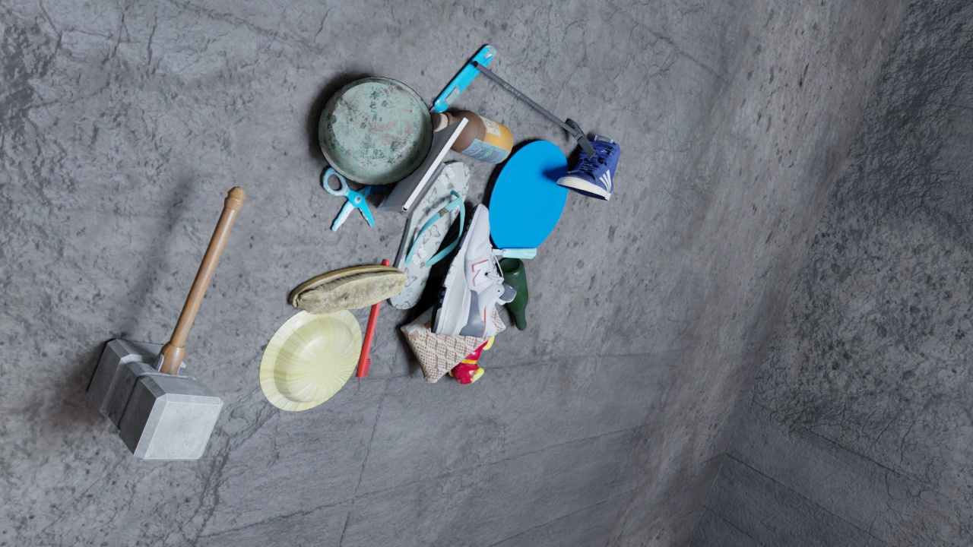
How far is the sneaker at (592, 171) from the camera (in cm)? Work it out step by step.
Opposite edges: (603, 136), (581, 193)
Real size across the line of sight ~ 11.9 cm
Size in the image = sqrt((603 - 581)**2 + (193 - 136)**2) = 61 px
Focal length ~ 700 px
Depth = focal length * real size / size in the image = 700 * 11.9 / 61 = 136.6 cm
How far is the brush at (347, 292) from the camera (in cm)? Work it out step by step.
Opposite edges: (289, 300), (407, 278)
Real size across the line of sight ~ 18.5 cm
Size in the image = sqrt((407 - 289)**2 + (300 - 278)**2) = 120 px
Depth = focal length * real size / size in the image = 700 * 18.5 / 120 = 107.9 cm
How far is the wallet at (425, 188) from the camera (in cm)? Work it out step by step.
Opposite edges: (445, 164), (403, 215)
Real size across the line of sight ~ 10.1 cm
Size in the image = sqrt((445 - 403)**2 + (215 - 164)**2) = 66 px
Depth = focal length * real size / size in the image = 700 * 10.1 / 66 = 107.1 cm
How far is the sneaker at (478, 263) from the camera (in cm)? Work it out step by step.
Opposite edges: (484, 205), (433, 332)
Real size across the line of sight ~ 23.7 cm
Size in the image = sqrt((484 - 433)**2 + (332 - 205)**2) = 137 px
Depth = focal length * real size / size in the image = 700 * 23.7 / 137 = 121.1 cm
